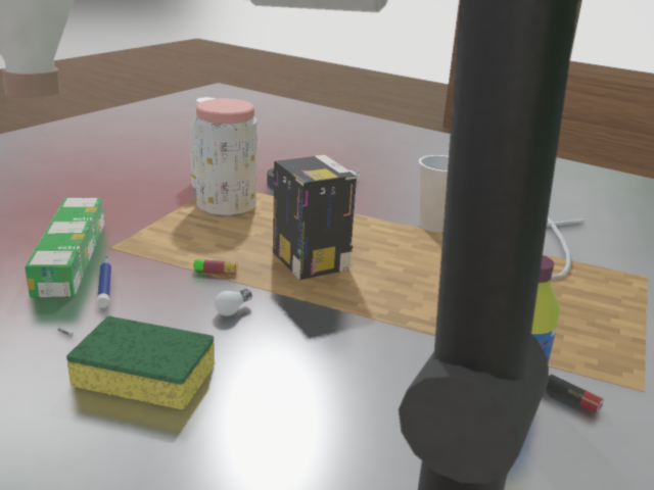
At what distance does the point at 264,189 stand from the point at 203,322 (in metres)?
0.384

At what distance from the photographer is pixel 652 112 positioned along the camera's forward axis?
1873 millimetres

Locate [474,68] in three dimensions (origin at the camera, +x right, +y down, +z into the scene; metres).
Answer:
(0.056, -0.066, 0.260)

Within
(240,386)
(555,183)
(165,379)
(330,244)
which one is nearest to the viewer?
(165,379)

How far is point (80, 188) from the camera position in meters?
1.027

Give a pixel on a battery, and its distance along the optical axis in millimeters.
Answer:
(216,266), 802 millimeters

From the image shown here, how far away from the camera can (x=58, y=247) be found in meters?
0.767

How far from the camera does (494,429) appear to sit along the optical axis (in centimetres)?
30.2

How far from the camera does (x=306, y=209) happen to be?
767 mm

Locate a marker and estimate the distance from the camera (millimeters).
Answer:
[104, 284], 750 millimeters

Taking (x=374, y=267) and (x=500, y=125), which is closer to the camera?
(x=500, y=125)

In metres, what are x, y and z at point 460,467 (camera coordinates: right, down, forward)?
(0.062, 0.103, 0.319)

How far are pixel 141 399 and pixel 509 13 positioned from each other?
0.467 m

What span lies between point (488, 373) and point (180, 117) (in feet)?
3.889

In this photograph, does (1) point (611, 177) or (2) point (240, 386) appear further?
(1) point (611, 177)

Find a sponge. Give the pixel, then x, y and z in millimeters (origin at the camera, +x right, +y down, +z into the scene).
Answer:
(142, 361), at (-158, 100, 593)

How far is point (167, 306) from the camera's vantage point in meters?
0.739

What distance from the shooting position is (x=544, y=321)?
57.2 centimetres

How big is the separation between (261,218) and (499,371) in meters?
0.679

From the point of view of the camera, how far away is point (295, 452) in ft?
1.805

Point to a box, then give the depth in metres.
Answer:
(313, 215), 0.775 metres
